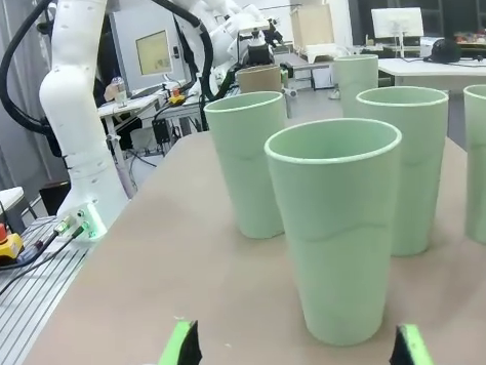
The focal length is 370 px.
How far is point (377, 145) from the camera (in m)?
0.25
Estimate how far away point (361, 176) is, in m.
0.20
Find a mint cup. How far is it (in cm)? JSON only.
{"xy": [334, 168], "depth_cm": 19.6}
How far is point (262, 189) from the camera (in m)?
0.41
